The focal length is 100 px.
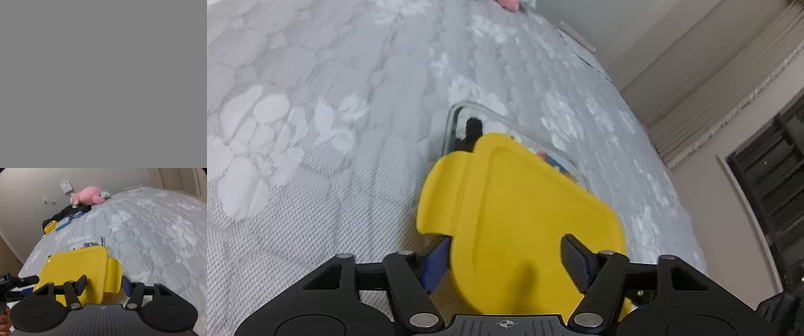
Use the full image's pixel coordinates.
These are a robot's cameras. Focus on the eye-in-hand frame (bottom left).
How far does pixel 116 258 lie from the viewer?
0.27 m

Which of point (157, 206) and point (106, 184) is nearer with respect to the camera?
point (157, 206)

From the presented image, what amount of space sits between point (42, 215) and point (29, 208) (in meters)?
0.29

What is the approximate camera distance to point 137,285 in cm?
8.8

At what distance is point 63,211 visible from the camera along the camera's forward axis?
3.113 ft

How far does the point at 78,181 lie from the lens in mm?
983

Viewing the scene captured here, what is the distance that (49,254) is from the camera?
1.533 ft

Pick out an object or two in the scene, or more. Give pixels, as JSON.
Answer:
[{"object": "clear box", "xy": [102, 241]}]

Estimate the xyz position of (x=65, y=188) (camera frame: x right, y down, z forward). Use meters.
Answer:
(-0.517, -0.930, 1.016)

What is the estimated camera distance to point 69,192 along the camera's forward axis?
1.07 m

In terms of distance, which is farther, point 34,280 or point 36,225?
point 36,225

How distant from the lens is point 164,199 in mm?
453

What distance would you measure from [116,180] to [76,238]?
112.6cm

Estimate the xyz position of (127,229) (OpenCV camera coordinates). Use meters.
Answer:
(0.091, -0.104, 0.357)

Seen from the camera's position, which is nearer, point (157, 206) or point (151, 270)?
point (151, 270)

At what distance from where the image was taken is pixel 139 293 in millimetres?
72

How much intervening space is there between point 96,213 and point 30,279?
64.4cm

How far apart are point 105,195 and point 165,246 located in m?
0.91
